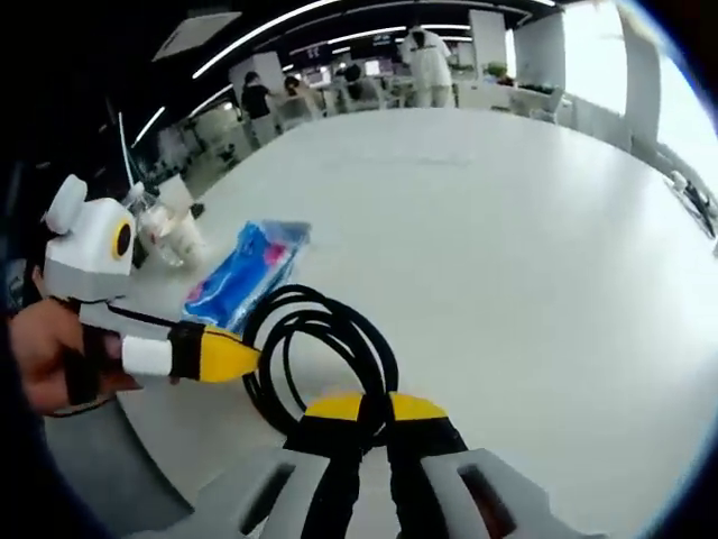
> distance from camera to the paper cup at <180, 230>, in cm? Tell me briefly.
The camera is separated from the paper cup at <180, 230> by 26.4 centimetres.
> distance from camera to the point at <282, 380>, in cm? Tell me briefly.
The camera is separated from the point at <282, 380> by 17.6 centimetres.
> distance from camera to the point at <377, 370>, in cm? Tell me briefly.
The camera is separated from the point at <377, 370> by 11.5 centimetres.
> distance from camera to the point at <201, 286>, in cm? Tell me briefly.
The camera is separated from the point at <201, 286> by 24.3 centimetres.
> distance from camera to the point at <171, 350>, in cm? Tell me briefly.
The camera is separated from the point at <171, 350> by 9.2 centimetres.
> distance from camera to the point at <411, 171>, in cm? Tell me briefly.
The camera is separated from the point at <411, 171> by 36.6 centimetres.
